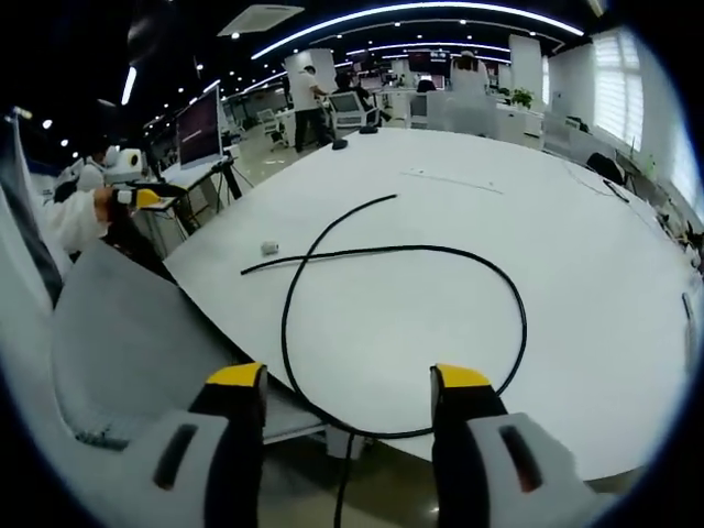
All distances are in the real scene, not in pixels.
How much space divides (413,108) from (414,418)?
2.673 m

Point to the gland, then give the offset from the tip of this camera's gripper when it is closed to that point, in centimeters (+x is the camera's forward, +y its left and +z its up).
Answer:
(270,249), offset (30.4, 16.3, 9.5)

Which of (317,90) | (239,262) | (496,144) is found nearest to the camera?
(239,262)

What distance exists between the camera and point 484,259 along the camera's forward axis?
33.1cm

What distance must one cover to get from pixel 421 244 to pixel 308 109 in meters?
3.638

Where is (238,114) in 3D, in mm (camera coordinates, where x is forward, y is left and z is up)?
(4533, 2949, 3919)

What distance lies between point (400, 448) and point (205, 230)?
2.244 ft

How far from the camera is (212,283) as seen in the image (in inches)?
15.77

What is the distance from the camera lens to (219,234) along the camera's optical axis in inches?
21.06

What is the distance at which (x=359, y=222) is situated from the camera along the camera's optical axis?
456mm

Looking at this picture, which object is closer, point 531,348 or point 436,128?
point 531,348

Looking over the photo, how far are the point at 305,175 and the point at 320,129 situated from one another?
3.226 meters

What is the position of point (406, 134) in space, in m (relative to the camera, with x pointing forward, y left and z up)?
(0.940, -0.254, 0.615)

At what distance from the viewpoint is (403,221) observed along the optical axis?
1.431 feet

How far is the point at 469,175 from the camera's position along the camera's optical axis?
553 mm

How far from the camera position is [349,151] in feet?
2.750

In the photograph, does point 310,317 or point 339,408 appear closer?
point 339,408

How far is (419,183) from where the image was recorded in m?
0.546
